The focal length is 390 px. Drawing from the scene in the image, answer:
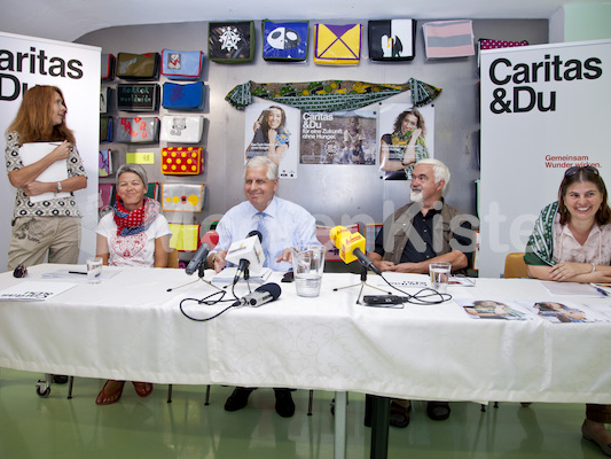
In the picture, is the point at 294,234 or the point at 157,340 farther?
the point at 294,234

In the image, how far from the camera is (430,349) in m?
1.16

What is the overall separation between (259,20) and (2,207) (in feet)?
8.30

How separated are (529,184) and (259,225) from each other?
2.02 metres

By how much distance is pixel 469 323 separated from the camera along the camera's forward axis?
116 centimetres

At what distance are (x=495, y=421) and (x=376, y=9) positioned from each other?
10.1 feet

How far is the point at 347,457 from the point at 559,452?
0.92 m

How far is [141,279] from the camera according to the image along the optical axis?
5.55ft

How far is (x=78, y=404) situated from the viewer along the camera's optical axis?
6.81ft

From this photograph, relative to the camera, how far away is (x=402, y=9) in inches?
128

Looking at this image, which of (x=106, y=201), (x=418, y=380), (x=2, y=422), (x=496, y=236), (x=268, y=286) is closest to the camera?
(x=418, y=380)

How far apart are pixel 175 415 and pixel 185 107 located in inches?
102

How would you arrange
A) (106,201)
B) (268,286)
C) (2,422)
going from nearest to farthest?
1. (268,286)
2. (2,422)
3. (106,201)

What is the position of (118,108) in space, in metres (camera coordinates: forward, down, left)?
(3.63, -1.11, 1.72)

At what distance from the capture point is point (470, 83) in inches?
133

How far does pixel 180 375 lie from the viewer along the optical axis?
1236 mm

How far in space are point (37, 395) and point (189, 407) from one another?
0.89 metres

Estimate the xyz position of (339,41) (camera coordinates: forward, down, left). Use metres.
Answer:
(3.39, -1.61, -0.30)

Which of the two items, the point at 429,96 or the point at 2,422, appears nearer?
the point at 2,422

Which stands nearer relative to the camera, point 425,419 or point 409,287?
point 409,287

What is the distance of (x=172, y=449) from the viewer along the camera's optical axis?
170 centimetres

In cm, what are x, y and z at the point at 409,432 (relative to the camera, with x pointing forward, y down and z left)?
(186, 95, -49)

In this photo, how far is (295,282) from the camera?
5.05 feet
